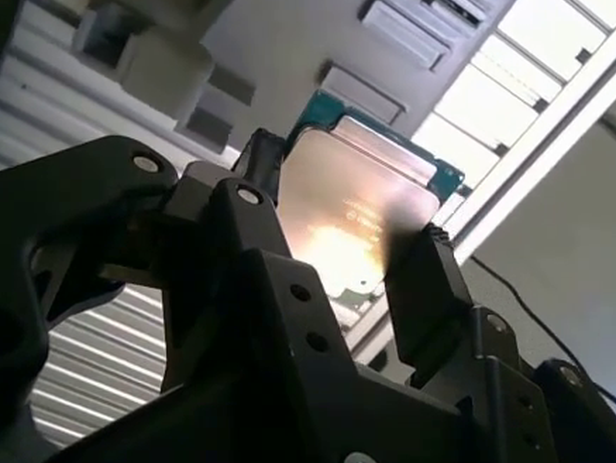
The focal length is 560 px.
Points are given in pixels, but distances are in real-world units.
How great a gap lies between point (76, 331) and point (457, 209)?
0.338 meters

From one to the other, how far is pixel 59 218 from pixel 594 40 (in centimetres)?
36.5

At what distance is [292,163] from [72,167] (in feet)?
0.180

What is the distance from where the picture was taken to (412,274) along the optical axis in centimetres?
14.5

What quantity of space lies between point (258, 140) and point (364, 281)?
4.8 centimetres

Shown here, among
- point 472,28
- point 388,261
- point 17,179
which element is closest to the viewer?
point 17,179

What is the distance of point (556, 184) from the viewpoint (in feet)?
4.327

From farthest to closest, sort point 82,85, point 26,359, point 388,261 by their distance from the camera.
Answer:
1. point 82,85
2. point 388,261
3. point 26,359

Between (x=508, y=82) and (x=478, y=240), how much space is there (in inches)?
4.90

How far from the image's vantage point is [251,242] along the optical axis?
96 millimetres

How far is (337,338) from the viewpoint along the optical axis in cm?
8.1

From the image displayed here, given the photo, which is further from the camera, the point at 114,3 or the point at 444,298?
the point at 114,3

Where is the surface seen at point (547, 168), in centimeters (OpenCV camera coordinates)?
(17.4, -4.6, 39.6)

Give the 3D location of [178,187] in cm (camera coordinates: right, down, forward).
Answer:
(-2.6, -0.9, 11.2)

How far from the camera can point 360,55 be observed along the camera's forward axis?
35.0 cm

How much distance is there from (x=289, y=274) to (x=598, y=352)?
5.889 ft

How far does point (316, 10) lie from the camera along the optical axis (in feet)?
1.106

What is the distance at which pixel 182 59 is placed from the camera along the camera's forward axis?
21.7cm

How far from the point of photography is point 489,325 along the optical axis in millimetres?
114

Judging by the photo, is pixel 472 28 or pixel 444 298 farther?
pixel 472 28

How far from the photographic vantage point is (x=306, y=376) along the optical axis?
2.80 inches

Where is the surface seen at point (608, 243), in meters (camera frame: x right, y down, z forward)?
(0.779, 0.031, 1.411)
